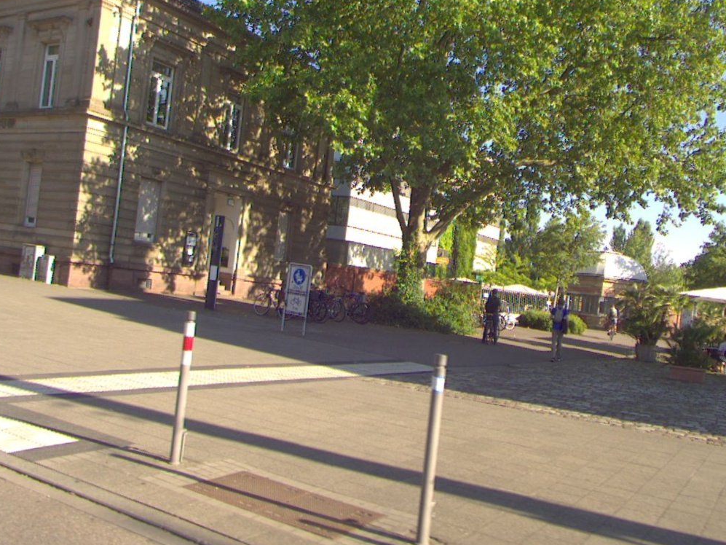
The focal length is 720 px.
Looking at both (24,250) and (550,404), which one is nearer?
(550,404)

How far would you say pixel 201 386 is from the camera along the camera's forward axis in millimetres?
9040

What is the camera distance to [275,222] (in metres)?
30.4

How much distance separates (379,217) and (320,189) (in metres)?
30.5

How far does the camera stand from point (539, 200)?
36.0m

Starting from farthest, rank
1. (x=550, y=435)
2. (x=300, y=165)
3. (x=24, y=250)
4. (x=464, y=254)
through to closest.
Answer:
(x=464, y=254) > (x=300, y=165) > (x=24, y=250) > (x=550, y=435)

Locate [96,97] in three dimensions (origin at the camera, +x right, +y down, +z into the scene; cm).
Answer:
(-842, -529, 2300)

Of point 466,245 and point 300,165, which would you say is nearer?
point 300,165

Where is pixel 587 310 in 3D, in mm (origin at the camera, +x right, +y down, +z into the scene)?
(16161, 2584, 51276)

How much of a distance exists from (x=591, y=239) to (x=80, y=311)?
29.2 metres

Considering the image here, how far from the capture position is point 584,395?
1246cm

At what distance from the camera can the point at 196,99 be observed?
87.0 feet

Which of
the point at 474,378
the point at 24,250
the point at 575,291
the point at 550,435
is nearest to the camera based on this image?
the point at 550,435

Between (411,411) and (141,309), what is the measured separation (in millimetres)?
11824

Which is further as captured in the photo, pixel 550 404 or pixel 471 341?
pixel 471 341

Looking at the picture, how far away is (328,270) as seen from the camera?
34385mm

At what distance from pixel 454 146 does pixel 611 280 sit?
30245mm

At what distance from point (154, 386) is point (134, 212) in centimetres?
1690

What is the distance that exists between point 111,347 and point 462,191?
81.6 ft

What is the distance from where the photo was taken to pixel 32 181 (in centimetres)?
2472

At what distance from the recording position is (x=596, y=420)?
9.63 m

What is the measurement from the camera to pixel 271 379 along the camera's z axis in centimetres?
1044

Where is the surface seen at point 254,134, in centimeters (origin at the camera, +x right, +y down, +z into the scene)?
(-436, -533, 2911)
